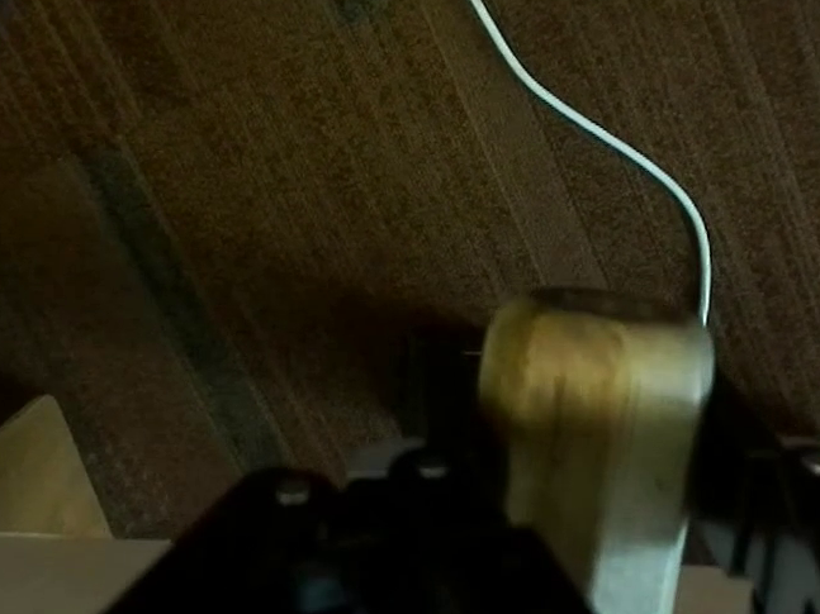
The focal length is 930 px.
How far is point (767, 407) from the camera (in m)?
1.087
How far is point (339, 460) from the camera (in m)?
1.033
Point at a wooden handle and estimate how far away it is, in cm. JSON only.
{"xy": [593, 384], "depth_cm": 13.5}
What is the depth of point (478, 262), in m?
1.004
